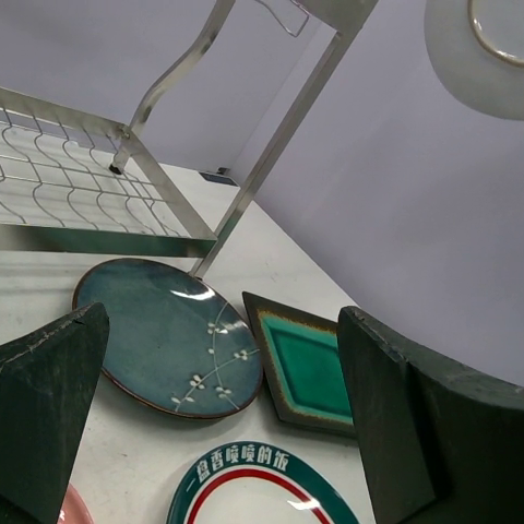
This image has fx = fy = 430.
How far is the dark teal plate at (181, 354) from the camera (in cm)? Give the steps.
Physical size: about 20.6 cm
Edges: (82, 279), (252, 399)
Apparent size = sqrt((252 - 82)^2 + (399 - 279)^2) = 208 px
Distance = focal length * physical size / apparent size = 430 * 20.6 / 208 = 42.6 cm
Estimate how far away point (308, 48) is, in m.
0.914
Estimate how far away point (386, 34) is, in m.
0.816
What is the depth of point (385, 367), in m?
0.099
